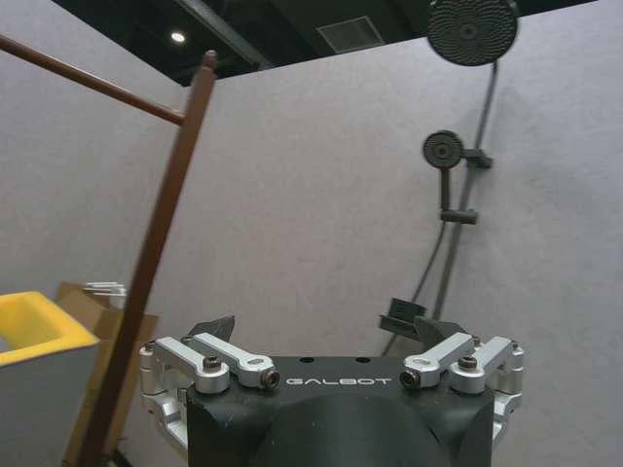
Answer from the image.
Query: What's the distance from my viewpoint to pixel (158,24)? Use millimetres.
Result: Close to 3895 millimetres.
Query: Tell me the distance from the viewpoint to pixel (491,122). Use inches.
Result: Roughly 48.7 inches from the viewpoint.
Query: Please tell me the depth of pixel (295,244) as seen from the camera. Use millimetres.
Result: Depth: 1591 millimetres.
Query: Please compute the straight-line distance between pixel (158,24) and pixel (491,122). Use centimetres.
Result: Somewhere around 385.2 centimetres.
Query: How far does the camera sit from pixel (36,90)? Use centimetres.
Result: Close to 186.9 centimetres.
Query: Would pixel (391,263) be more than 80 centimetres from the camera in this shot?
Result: yes
